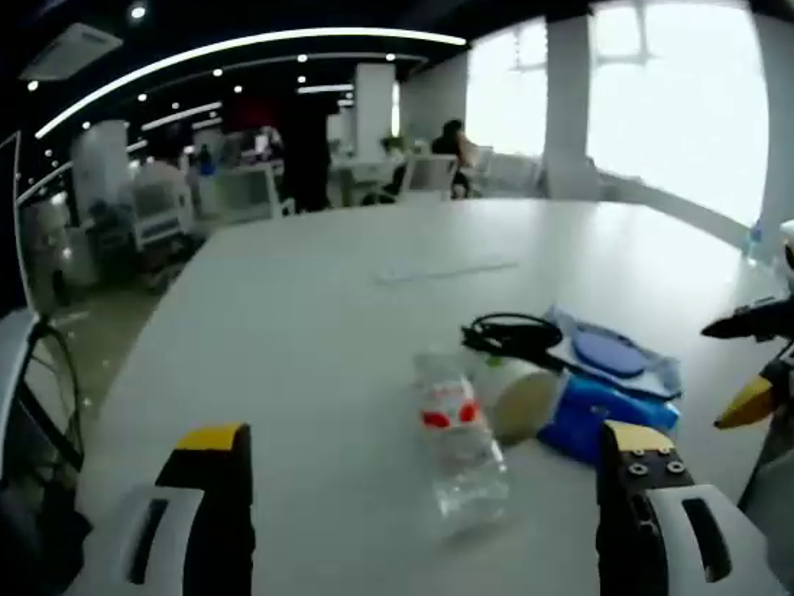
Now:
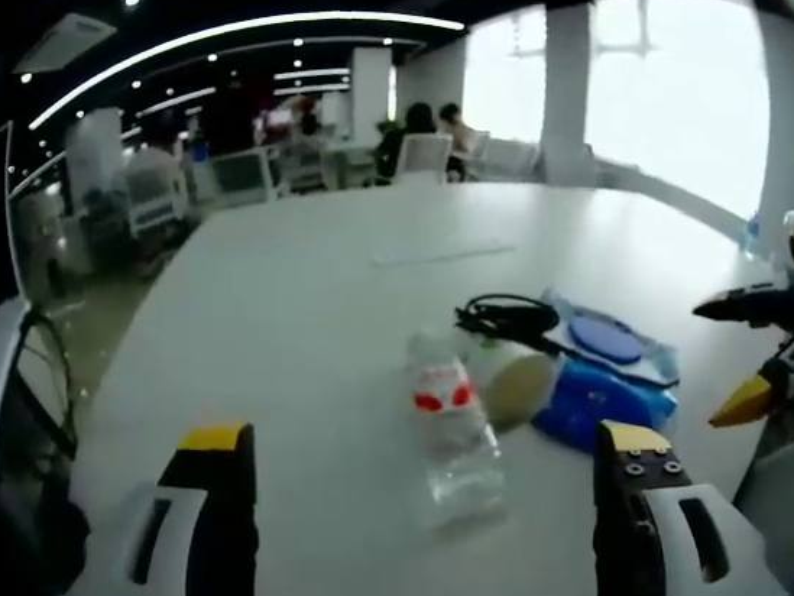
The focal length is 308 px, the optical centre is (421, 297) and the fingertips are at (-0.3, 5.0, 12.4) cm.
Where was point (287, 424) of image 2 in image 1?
[289, 435]
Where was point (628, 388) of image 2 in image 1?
[630, 401]
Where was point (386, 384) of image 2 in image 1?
[392, 400]
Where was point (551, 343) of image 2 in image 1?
[555, 359]
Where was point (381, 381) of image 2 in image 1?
[387, 397]
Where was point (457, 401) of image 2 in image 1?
[464, 418]
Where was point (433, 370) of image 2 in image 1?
[439, 388]
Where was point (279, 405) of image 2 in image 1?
[284, 417]
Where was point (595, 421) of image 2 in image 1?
[598, 427]
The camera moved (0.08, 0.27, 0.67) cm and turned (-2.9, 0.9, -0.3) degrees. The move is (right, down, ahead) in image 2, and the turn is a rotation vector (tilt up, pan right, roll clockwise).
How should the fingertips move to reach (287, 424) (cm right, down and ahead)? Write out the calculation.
Same point in image 1: (289, 435)
Lens distortion: too large to triangulate
Depth by eye ≈ 23.8 cm
Right of the camera ≈ -12.0 cm
Down from the camera ≈ 11.3 cm
Offset = (right, down, depth) − fingertips = (-12.0, 11.3, 23.8) − (-0.3, 5.0, 12.4) = (-11.7, 6.3, 11.4) cm
Would closing now pinch that exact spot? no
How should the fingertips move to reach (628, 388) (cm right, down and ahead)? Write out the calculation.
Same point in image 1: (630, 401)
Lens distortion: too large to triangulate
Depth by eye ≈ 22.8 cm
Right of the camera ≈ 19.1 cm
Down from the camera ≈ 8.4 cm
Offset = (right, down, depth) − fingertips = (19.1, 8.4, 22.8) − (-0.3, 5.0, 12.4) = (19.4, 3.4, 10.4) cm
Would closing now pinch that exact spot? no
